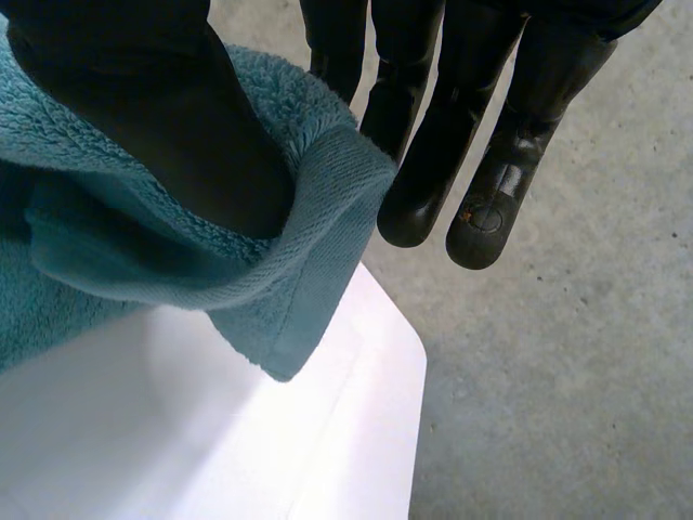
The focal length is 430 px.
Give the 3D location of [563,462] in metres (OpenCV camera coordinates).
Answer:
(0.379, 0.353, 0.726)

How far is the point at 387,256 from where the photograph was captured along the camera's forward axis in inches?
27.14

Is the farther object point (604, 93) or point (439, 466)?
point (439, 466)

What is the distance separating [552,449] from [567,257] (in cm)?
34.5

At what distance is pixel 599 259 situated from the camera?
0.611 m

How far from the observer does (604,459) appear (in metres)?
0.705

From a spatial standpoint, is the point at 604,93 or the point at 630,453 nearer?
the point at 604,93

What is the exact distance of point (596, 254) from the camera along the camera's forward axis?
2.000 feet

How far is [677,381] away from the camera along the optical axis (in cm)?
63.6

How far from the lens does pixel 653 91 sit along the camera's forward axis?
1.747 ft

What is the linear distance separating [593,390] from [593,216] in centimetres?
28.5

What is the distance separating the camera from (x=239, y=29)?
0.634m

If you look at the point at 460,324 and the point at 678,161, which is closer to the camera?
the point at 678,161

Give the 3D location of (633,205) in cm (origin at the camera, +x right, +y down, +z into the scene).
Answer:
(39.8, -7.0, 57.8)

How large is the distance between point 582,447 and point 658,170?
0.461 meters

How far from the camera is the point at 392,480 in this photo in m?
0.447

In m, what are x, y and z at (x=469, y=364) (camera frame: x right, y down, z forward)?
(0.212, 0.181, 0.714)

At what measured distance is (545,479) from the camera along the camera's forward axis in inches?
29.31

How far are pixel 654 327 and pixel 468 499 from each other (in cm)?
45.4

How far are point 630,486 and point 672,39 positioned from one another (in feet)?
2.243

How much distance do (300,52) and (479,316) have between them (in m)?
0.489
